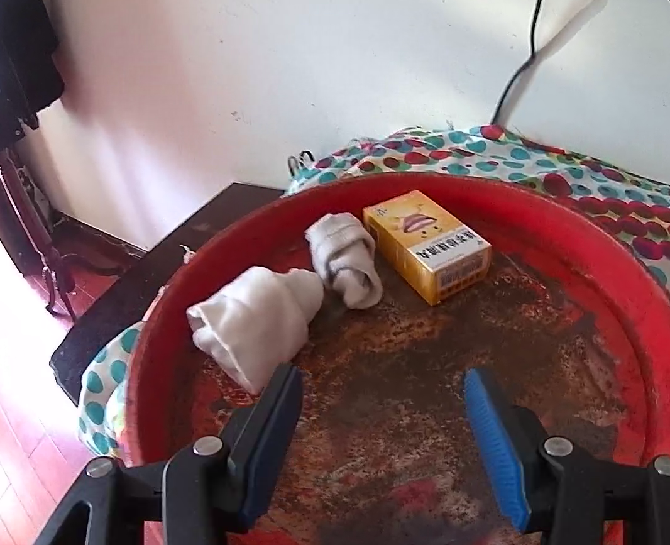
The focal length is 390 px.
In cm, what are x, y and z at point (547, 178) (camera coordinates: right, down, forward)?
(21.2, -9.5, 33.9)

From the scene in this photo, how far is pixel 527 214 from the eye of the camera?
0.890 ft

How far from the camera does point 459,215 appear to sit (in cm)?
30.3

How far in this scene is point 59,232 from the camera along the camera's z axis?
159.7 centimetres

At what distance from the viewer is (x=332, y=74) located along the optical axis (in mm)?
494

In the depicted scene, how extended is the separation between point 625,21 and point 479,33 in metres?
0.173

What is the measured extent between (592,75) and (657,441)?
1.241 feet

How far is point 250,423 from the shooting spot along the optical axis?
3.35 inches

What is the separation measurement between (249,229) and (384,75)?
314 millimetres

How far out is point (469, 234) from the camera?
24.9cm

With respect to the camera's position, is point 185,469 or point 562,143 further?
point 562,143

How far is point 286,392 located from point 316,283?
0.130 meters

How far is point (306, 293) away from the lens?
0.218 m

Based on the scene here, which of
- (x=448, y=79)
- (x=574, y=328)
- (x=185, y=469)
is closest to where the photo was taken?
(x=185, y=469)

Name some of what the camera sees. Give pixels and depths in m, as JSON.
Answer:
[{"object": "white rolled sock", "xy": [258, 321], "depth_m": 0.196}, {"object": "yellow box", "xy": [427, 246], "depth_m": 0.244}, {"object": "grey rolled sock", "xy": [344, 258], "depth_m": 0.238}]

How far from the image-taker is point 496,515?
141 mm

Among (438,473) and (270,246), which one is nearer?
(438,473)

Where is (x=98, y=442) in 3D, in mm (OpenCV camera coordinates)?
(-254, 176, 324)
